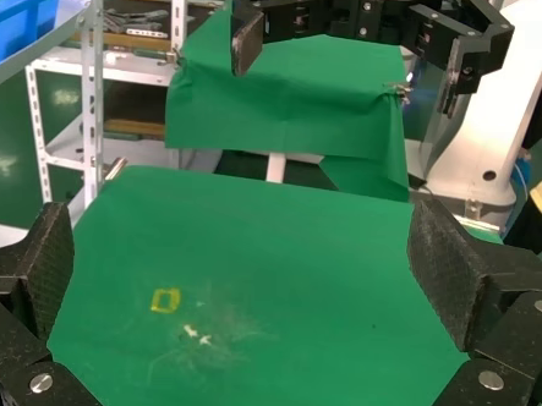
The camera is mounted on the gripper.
> What is the distance between the camera and the spot at <363, 12>? (Unit: cm) Format: JSON
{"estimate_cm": 32.2}
> Tell me if the spot at <259, 11> is nearer to the camera than 60 cm. Format: JSON
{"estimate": true}
> Distance of the spot at <476, 15> from the lens? (Unit: cm) Format: JSON
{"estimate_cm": 31.1}
